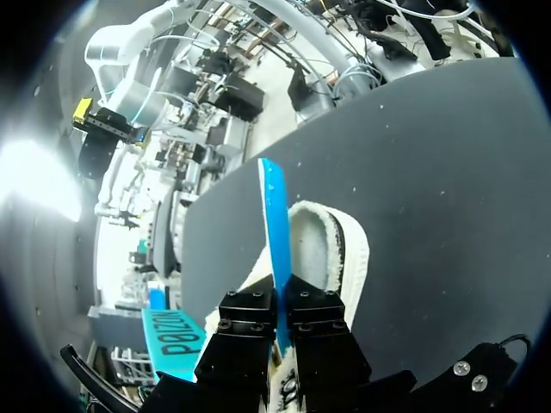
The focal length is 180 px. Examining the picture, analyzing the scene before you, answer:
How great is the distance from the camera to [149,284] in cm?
126.3

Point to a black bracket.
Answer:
(482, 371)

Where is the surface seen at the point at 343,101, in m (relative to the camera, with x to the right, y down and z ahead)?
(0.317, -0.558, 0.755)

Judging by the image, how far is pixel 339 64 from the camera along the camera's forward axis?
633 mm

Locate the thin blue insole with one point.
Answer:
(273, 233)

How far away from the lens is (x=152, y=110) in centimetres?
31.3

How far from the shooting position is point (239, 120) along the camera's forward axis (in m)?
1.907

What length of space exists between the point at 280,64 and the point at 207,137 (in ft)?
4.953

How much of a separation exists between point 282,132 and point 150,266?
4.439 metres

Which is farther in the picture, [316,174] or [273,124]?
[273,124]

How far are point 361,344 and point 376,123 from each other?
220mm

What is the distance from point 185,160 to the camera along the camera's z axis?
3432mm

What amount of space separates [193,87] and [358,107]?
2.190 metres

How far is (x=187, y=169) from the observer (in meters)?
2.936

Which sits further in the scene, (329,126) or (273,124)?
(273,124)

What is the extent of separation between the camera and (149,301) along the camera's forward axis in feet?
3.245

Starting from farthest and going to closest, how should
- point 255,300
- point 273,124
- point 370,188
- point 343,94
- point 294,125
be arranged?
1. point 273,124
2. point 294,125
3. point 343,94
4. point 370,188
5. point 255,300

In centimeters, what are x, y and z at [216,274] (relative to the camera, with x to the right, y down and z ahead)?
(-13.3, 12.9, 34.4)

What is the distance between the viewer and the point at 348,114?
0.607 ft
